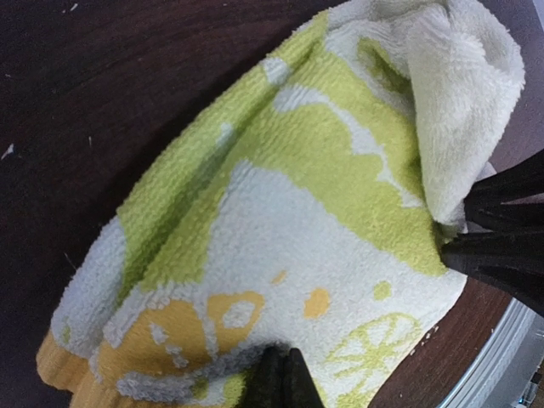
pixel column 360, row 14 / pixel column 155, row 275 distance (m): 0.11
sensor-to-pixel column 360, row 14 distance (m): 0.09
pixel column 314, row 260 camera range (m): 0.09
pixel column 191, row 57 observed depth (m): 0.08
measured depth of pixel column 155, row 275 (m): 0.06
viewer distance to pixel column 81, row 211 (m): 0.07
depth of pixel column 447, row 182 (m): 0.09
